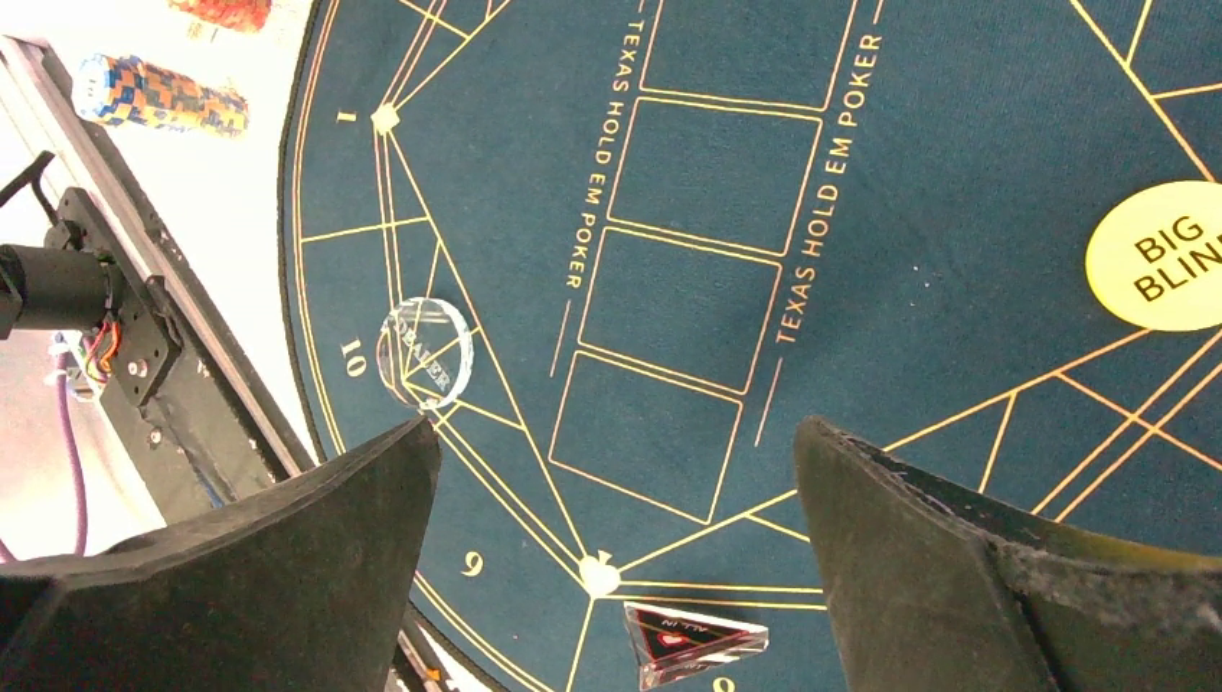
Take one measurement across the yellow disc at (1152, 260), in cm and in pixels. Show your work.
Real span: about 5.0 cm
Edges: (1152, 186), (1152, 330)
Span in pixels = 330 - 186 = 144 px
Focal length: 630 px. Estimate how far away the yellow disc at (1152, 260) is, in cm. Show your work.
Distance = focal length * real span / span in pixels = 630 * 5.0 / 144 = 21.9 cm
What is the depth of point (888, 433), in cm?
25.3
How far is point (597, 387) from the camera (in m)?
0.310
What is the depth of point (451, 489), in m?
0.351
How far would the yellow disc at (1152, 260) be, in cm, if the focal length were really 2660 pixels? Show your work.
Distance = focal length * real span / span in pixels = 2660 * 5.0 / 144 = 92.4 cm
